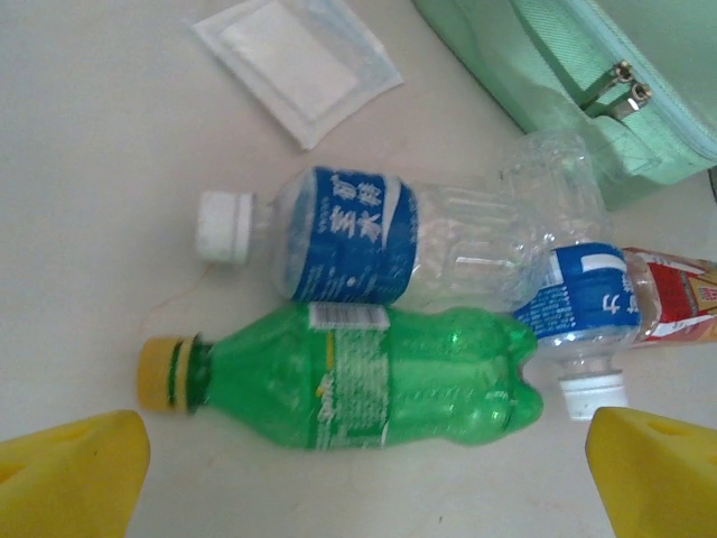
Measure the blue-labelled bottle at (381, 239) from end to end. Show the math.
True span ~ 15.8 cm
Edge pixels: (198, 226), (548, 252)
Span in the image = sqrt((548 - 198)**2 + (252 - 226)**2) = 351 px
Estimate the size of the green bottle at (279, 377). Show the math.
True span ~ 15.0 cm
Edge pixels: (138, 383), (520, 368)
Span in the image = sqrt((520 - 138)**2 + (383 - 368)**2) = 382 px
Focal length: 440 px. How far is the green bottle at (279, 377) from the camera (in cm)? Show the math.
Depth = focal length * true span / span in the image = 440 * 15.0 / 382 = 17.3 cm
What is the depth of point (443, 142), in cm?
29.6
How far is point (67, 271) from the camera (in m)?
0.188
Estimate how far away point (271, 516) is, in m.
0.188
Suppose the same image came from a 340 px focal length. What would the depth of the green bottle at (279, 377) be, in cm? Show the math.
Depth = focal length * true span / span in the image = 340 * 15.0 / 382 = 13.4 cm
